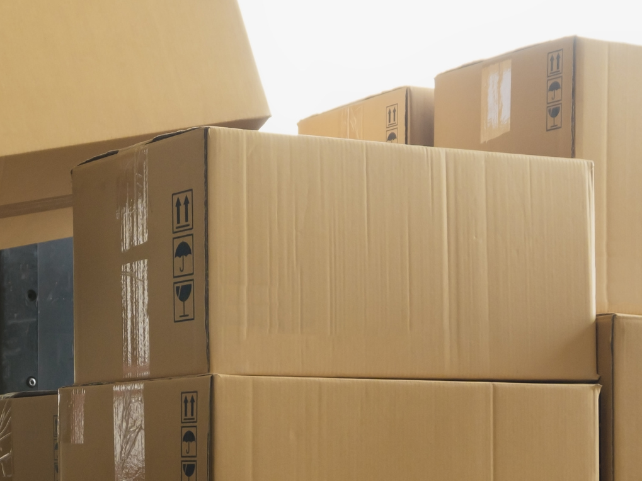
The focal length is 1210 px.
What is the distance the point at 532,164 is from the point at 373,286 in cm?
38

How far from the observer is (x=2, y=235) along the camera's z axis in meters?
2.39

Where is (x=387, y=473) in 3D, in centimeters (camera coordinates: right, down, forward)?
(10, 35, 181)

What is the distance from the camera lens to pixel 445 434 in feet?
6.14

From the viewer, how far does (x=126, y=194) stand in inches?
75.9

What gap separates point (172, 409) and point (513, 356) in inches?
22.5

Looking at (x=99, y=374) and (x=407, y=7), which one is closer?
(x=99, y=374)

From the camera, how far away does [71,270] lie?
9.43ft

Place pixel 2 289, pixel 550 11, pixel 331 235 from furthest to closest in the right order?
pixel 550 11 → pixel 2 289 → pixel 331 235

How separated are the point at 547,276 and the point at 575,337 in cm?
11

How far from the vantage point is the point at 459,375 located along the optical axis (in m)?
1.92

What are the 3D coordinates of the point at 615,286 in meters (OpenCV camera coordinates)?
(0.52, 0.08, 2.16)

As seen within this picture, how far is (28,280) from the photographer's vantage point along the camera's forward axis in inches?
109

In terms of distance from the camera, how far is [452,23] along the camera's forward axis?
238 inches

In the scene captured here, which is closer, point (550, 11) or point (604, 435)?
point (604, 435)

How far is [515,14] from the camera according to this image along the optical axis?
18.9ft

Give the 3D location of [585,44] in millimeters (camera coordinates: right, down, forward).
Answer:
(464, -344, 2184)

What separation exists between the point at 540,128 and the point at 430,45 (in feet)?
13.2

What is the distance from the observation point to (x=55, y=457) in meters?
2.17

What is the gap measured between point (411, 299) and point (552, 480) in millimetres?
382

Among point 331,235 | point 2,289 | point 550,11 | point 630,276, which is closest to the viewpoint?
point 331,235

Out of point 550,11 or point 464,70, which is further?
point 550,11

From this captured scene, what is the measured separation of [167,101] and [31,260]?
90 cm
